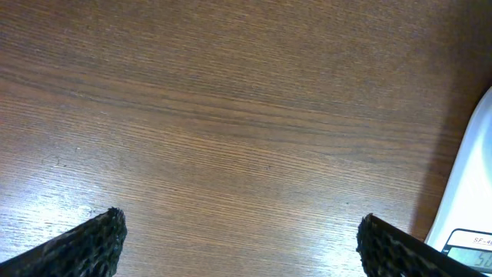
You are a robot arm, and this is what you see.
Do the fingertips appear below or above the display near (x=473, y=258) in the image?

above

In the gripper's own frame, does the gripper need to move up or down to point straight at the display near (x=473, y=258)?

down

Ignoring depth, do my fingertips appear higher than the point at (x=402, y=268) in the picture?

yep

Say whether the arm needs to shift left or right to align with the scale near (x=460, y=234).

right

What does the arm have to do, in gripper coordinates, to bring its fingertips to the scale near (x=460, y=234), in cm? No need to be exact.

right: 18, then down: 9, then forward: 8

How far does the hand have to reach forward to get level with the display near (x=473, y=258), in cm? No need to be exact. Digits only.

8

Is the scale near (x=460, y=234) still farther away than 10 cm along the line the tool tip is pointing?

nope

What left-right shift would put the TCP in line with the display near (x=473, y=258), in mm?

right: 203

